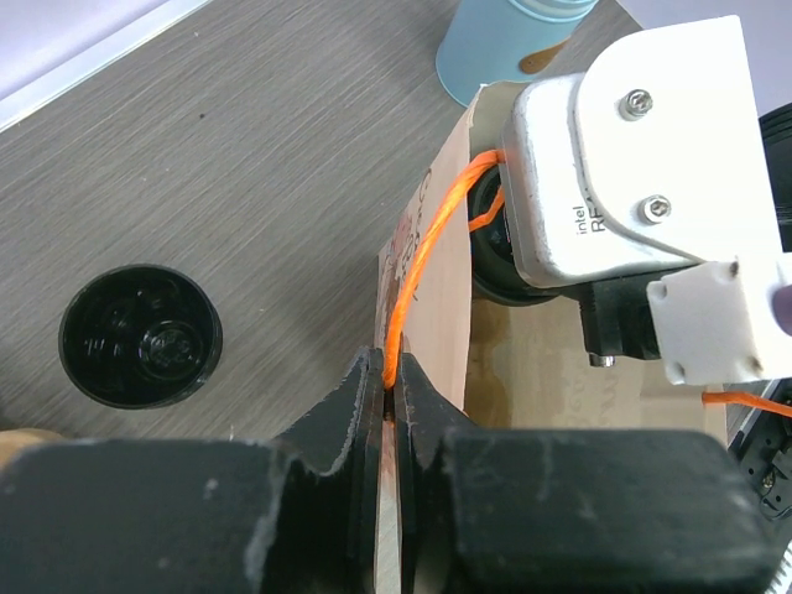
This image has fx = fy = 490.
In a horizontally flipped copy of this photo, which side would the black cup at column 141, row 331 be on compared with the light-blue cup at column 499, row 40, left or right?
right

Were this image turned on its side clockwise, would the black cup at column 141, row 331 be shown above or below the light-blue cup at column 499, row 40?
above

